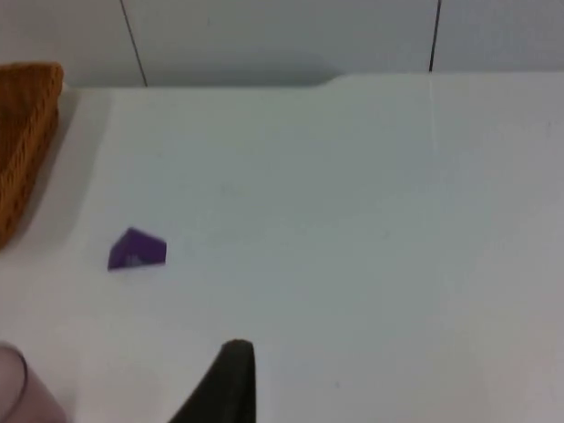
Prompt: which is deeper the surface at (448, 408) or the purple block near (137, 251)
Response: The purple block near (137, 251)

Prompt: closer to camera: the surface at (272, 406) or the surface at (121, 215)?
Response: The surface at (272, 406)

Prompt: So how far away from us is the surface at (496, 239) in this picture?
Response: Roughly 0.542 m

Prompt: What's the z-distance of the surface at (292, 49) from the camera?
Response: Roughly 0.741 m

